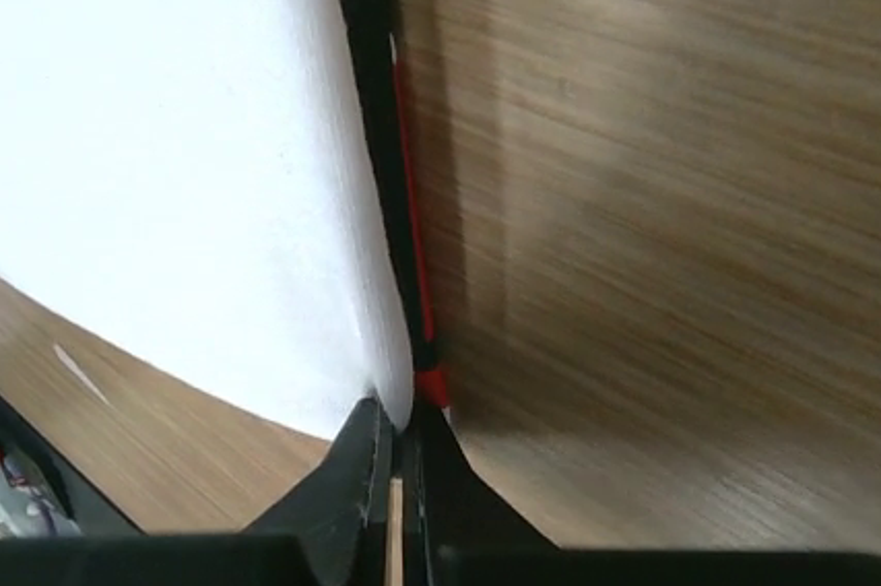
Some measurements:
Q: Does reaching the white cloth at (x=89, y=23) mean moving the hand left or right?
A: The answer is left.
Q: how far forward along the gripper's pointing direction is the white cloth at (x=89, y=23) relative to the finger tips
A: Around 4.8 centimetres to go.
